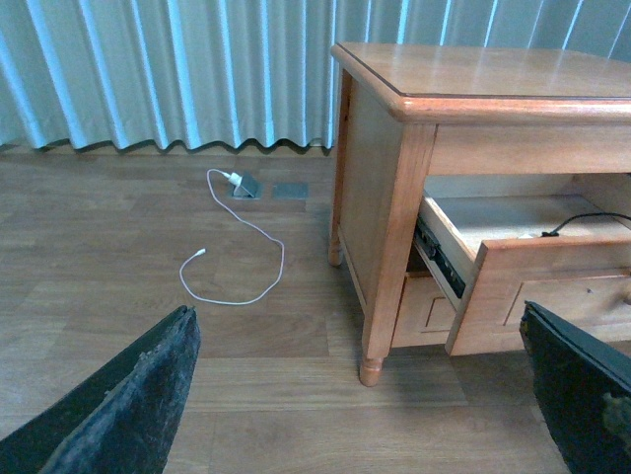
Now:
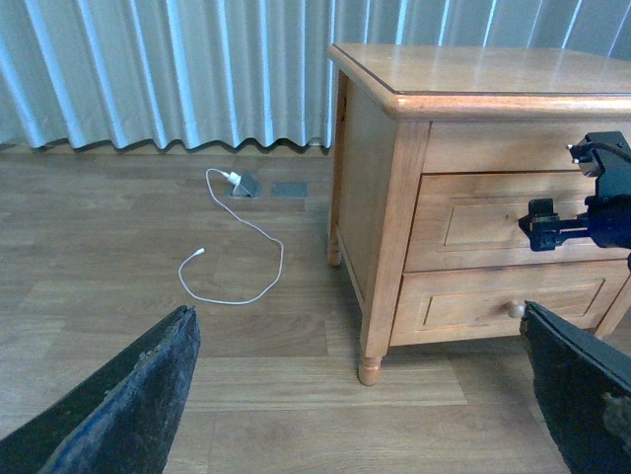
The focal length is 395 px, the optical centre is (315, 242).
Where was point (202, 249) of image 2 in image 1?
[203, 249]
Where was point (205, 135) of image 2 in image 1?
[206, 136]
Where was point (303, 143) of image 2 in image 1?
[304, 144]
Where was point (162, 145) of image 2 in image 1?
[163, 146]
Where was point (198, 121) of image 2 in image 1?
[199, 122]
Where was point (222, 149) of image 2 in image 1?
[223, 150]
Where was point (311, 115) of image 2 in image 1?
[312, 115]
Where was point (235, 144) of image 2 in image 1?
[236, 145]
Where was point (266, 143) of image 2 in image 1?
[267, 144]
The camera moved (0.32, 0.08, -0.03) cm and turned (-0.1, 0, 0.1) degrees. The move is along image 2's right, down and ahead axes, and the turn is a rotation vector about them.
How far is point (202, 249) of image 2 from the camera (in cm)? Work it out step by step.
Same point in image 1: (203, 249)
Lens distortion: small
Corrected for the turn = (203, 249) rotated by (0.1, 0, -0.1) degrees = (203, 249)
Disparity in x = 203 - 202 = 1 px, too small to triangulate
Depth ~ 106.2 cm
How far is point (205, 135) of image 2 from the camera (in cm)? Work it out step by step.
Same point in image 1: (206, 136)
Lens distortion: small
Corrected for the turn = (206, 136) rotated by (0.1, 0, -0.1) degrees = (206, 135)
Disparity in x = 206 - 205 = 1 px, too small to triangulate
Depth ~ 163.5 cm
